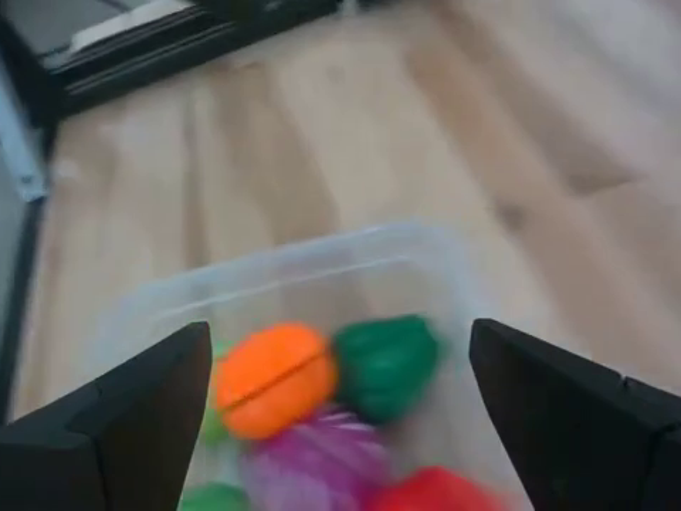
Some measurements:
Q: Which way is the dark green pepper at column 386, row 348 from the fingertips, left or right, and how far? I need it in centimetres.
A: 2.6 cm to the right
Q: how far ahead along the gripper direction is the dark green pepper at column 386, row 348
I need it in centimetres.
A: 7.1 cm
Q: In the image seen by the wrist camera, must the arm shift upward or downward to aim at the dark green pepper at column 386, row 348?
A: down
